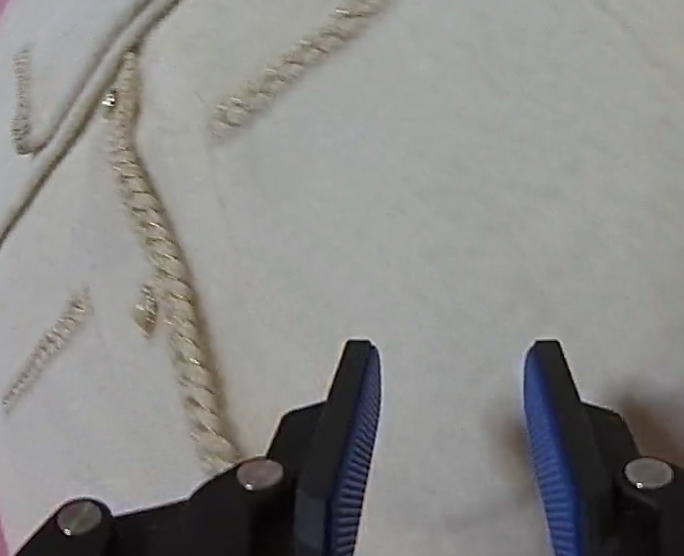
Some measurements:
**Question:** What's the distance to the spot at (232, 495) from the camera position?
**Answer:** 8.3 centimetres or so.

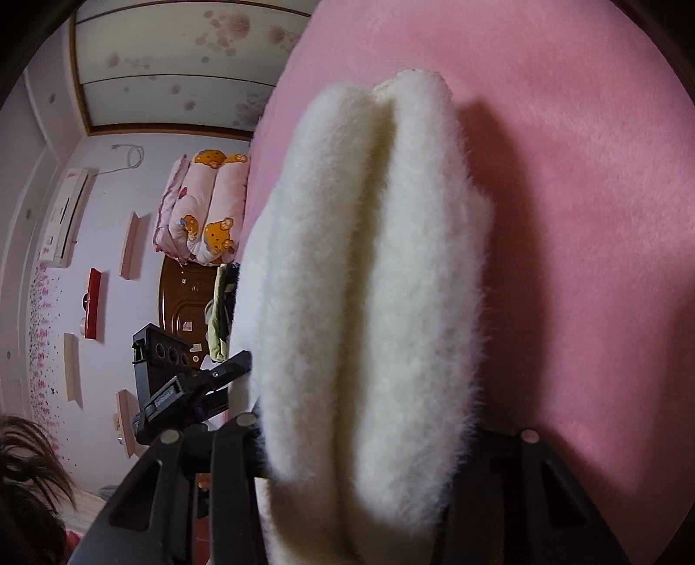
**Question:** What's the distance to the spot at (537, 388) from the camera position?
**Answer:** 8.5 centimetres or so.

